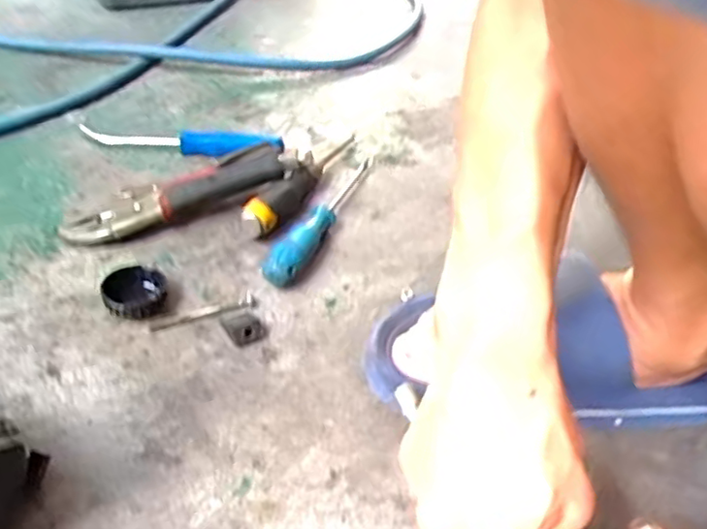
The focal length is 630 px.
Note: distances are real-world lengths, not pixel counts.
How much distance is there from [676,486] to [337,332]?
9.57 inches

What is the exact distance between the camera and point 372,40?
3.433 feet

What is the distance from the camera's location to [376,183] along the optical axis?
0.619 metres

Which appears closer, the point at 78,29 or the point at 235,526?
the point at 235,526

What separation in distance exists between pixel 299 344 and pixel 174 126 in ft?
1.079

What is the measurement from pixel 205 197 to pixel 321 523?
0.296 m

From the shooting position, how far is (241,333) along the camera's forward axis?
44.6 centimetres

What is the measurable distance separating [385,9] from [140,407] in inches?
35.18

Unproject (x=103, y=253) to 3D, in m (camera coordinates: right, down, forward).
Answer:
(-0.198, -0.009, 0.499)

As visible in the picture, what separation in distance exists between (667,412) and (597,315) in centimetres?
9.5

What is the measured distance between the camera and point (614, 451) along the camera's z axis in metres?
0.411

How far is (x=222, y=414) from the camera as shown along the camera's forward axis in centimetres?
40.6

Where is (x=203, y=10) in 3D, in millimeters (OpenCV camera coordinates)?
(-216, -366, 905)

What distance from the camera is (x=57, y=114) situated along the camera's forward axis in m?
0.656

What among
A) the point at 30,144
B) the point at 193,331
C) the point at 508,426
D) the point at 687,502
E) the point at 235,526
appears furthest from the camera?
the point at 30,144

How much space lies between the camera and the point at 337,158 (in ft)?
2.101

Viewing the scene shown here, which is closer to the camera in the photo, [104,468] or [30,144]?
[104,468]

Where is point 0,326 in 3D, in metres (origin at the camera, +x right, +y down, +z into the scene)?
(-0.244, 0.043, 0.437)

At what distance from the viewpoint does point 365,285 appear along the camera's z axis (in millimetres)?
513

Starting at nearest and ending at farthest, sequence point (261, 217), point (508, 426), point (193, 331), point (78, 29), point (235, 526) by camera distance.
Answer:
point (508, 426)
point (235, 526)
point (193, 331)
point (261, 217)
point (78, 29)

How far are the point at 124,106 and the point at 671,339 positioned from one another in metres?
0.577

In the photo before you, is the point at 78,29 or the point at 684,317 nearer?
the point at 684,317

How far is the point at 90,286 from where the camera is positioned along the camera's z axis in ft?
1.552
